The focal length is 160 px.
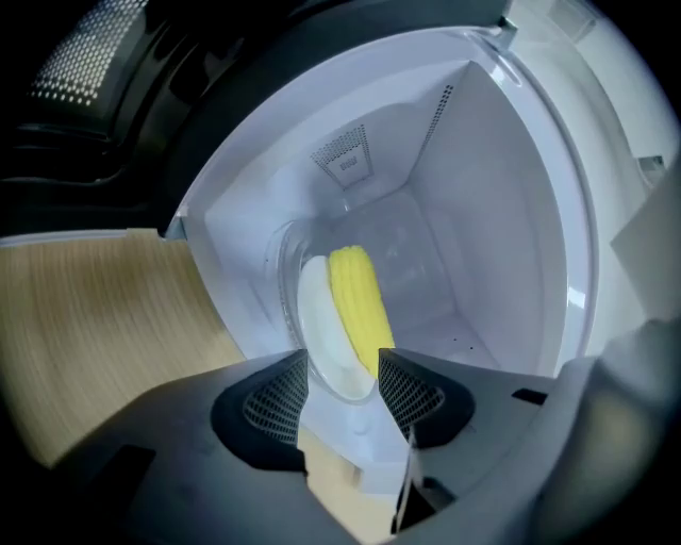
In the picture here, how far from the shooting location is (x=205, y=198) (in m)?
0.070

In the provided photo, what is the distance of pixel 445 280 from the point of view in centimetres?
27.4

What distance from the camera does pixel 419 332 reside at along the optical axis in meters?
0.280

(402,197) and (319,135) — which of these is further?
(402,197)

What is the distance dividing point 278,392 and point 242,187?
110 millimetres

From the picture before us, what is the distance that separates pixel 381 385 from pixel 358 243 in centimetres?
23.2

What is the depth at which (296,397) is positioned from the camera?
79 millimetres

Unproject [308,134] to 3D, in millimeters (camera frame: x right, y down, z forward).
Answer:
(-17, -64, 61)

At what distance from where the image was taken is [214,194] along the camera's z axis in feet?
0.232

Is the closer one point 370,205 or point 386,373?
point 386,373

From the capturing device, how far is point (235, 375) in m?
0.055

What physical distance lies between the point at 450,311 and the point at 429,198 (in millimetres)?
219

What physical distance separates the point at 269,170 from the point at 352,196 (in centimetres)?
18.9

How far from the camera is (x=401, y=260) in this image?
0.284 metres

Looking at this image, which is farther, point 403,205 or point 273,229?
point 403,205

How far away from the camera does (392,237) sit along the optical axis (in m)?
0.277

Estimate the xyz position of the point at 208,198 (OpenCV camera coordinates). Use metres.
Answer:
(-0.077, -0.041, 0.071)
